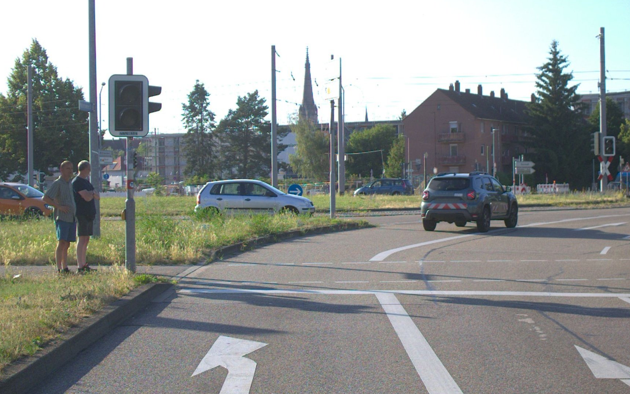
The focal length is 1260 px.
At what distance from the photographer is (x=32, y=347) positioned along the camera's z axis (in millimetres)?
9964

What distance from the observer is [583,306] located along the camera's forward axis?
1545 centimetres

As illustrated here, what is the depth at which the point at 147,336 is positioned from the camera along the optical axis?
12127 mm

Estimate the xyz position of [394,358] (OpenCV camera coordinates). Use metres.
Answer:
(0.69, 1.38, 10.92)

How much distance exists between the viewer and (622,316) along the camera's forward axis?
1447cm

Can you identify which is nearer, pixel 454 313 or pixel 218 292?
pixel 454 313

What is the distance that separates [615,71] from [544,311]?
50.8m

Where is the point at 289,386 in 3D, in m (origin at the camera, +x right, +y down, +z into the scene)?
(-0.19, 1.41, 9.44)

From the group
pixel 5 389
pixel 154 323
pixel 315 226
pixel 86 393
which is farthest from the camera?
pixel 315 226

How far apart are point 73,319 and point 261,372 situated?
2564 millimetres

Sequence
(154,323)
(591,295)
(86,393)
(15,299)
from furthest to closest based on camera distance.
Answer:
(591,295)
(15,299)
(154,323)
(86,393)

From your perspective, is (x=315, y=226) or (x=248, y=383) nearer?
(x=248, y=383)

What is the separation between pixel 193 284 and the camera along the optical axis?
18165mm

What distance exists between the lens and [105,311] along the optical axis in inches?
506

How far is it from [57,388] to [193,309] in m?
5.67

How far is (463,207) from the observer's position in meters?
34.1

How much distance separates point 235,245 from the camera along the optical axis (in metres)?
25.8

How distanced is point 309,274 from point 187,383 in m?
10.5

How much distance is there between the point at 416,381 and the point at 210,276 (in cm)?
1041

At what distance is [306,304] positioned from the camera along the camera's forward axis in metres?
15.3

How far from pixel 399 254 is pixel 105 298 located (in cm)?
1160

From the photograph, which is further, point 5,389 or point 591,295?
point 591,295

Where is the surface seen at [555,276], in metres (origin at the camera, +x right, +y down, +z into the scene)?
(3.81, 1.24, 20.02)
